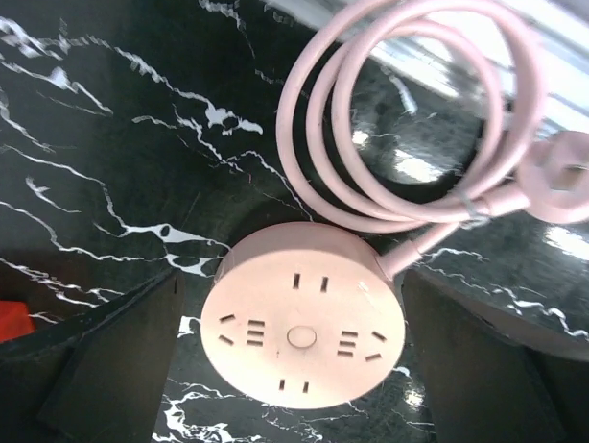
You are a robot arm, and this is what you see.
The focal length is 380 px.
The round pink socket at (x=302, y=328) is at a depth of 18.0 centimeters.
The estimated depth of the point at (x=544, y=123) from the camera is 16.4 centimeters.
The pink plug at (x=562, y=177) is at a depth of 14.8 centimeters.
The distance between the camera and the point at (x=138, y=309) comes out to 10.4 centimeters.
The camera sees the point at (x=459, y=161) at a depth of 17.2 centimeters.
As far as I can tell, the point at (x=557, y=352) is 6.8 centimeters from the camera.
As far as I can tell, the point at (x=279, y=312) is 17.6 centimeters from the camera.
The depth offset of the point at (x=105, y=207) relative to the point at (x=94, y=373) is 11.0 centimeters.
